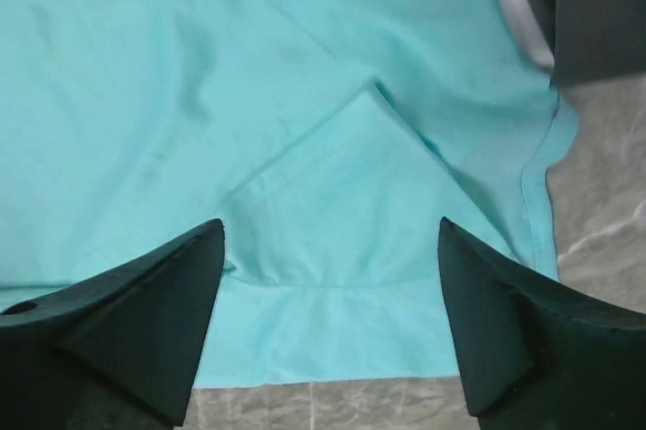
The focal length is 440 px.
### If the jaws kept going straight ahead, would they pass within 20 millimetres of the teal-green cloth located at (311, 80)?
Nope

### Along the direction of approach, how far does the teal-green cloth lie ahead of the tips? A rough figure will do. Write numbers in words.
One hundred twenty-nine millimetres

